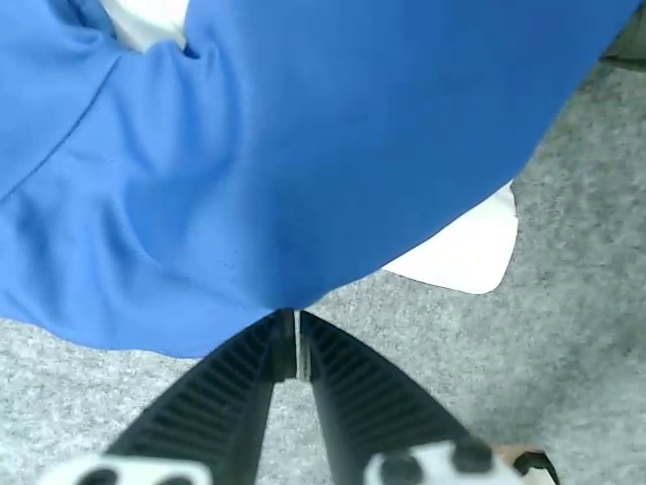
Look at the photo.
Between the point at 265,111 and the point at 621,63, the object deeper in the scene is the point at 621,63.
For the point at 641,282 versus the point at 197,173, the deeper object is the point at 641,282.
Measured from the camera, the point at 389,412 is 9.1 centimeters away.
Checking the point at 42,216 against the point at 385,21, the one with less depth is the point at 385,21.
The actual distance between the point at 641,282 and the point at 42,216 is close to 25.0 centimeters.
